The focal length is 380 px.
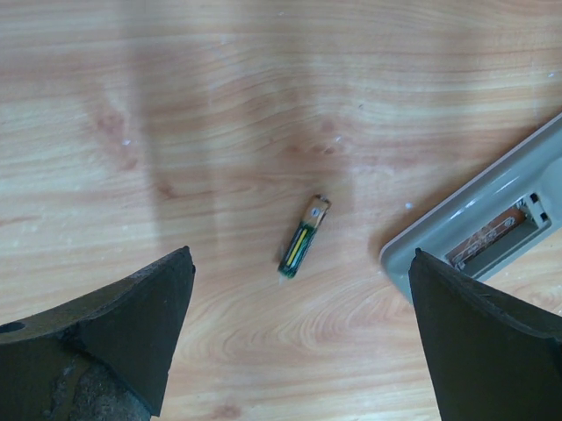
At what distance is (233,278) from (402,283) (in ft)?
0.28

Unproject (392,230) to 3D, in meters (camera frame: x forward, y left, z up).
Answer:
(0.192, -0.057, -0.010)

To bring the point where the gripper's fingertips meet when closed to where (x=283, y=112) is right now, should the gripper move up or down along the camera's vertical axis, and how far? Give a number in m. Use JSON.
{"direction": "up", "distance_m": 0.062}

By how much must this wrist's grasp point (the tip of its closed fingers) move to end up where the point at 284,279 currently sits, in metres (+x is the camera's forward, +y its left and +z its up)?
(0.049, 0.006, -0.017)

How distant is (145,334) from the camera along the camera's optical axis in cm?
10.6

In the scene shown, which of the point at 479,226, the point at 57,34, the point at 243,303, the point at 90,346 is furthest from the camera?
the point at 243,303

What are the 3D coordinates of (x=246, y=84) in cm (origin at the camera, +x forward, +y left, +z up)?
(16.2, 1.4, 5.3)

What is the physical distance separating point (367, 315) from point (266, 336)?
0.06 m

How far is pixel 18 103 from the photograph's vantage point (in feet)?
0.52

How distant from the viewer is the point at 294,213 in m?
0.18

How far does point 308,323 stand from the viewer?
0.21 metres

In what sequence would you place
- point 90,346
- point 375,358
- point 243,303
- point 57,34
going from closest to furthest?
point 90,346
point 57,34
point 243,303
point 375,358

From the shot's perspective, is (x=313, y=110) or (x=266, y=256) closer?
(x=313, y=110)

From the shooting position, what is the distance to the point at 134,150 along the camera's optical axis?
16.8 centimetres

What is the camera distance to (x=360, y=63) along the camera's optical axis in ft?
0.53

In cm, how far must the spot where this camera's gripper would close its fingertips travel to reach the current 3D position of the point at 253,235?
4.4

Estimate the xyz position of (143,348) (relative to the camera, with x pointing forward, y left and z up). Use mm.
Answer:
(104, 37, -37)

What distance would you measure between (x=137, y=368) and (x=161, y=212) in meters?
0.09

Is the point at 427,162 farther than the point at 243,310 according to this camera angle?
No

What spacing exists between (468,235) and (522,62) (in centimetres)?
8.3

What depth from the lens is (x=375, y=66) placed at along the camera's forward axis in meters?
0.16

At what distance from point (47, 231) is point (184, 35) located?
0.11 meters

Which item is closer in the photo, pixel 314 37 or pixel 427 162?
pixel 314 37

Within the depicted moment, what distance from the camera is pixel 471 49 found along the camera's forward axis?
0.534 ft

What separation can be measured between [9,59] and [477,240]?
0.22m

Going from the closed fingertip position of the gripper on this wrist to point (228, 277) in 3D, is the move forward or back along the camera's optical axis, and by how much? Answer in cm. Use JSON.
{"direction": "forward", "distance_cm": 4.6}

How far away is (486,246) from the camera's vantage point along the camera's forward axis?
0.602 feet
